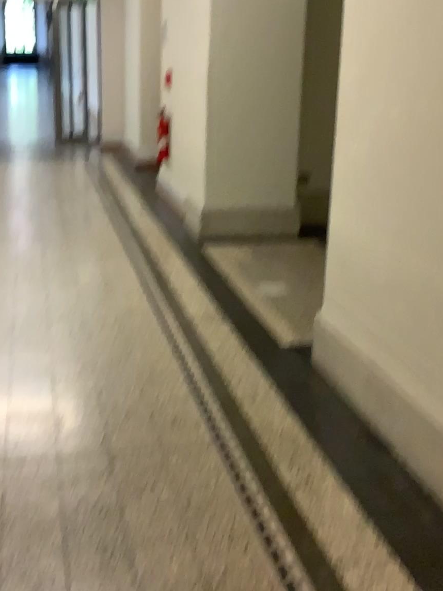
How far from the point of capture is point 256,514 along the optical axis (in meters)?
2.86

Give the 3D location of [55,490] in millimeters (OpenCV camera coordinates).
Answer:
(-595, 699, 2952)

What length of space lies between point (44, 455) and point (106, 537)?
0.60m

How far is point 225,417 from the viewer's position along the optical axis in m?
3.59

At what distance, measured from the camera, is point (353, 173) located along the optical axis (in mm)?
3641

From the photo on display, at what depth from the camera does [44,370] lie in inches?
157

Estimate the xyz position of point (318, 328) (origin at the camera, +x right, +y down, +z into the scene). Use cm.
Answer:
(48, 16, 415)

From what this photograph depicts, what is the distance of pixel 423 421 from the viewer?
10.00ft

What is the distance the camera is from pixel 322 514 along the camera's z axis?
113 inches

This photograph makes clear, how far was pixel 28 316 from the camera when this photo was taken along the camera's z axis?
4702 mm

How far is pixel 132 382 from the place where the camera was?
12.8 feet

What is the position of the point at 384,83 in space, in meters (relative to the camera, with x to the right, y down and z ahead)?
(0.64, -0.83, 3.28)

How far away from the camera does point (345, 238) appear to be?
12.4ft
